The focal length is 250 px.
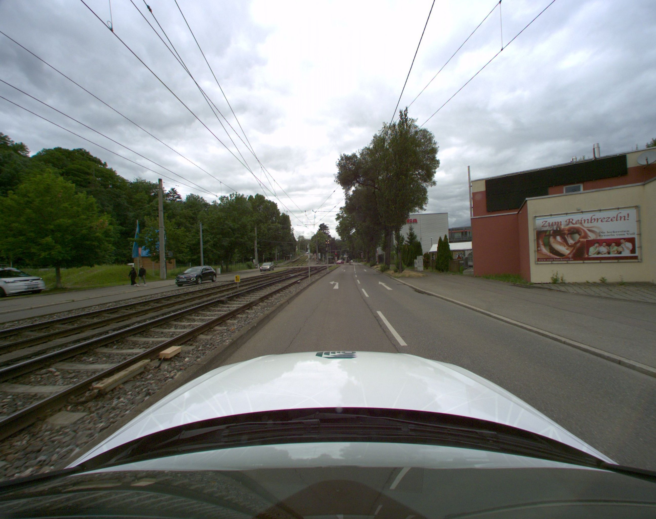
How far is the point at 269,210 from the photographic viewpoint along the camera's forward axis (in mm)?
75198

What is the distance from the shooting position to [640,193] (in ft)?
31.5

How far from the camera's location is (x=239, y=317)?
22.9ft

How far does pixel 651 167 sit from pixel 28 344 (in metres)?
26.5

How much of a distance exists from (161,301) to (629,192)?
19736 millimetres

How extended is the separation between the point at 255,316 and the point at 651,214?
14.5 m

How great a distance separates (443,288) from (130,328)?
12.6 m

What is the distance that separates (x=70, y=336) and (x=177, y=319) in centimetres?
208

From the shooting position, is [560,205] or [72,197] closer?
[560,205]

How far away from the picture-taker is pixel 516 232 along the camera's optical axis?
15176 millimetres

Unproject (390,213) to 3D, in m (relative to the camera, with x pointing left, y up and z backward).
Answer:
(-4.94, 3.77, -20.97)

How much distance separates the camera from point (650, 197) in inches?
361

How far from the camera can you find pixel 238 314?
23.4ft

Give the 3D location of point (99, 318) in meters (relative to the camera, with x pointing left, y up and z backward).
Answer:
(7.30, -1.87, -7.68)

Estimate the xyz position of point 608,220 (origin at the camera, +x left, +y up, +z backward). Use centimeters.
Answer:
(-1134, 152, -1010)

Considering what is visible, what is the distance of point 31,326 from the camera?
20.1 ft

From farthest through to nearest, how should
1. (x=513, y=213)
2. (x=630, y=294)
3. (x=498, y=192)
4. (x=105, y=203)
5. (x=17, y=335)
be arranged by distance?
(x=105, y=203), (x=498, y=192), (x=513, y=213), (x=630, y=294), (x=17, y=335)

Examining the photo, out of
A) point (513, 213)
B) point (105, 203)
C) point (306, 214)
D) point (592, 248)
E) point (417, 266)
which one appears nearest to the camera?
point (592, 248)

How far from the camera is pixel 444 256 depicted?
21365 millimetres

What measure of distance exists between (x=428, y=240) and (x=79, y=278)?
64444 mm

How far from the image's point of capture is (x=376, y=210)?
27.7 m

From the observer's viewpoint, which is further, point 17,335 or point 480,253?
point 480,253

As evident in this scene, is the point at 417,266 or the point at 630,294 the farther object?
the point at 417,266
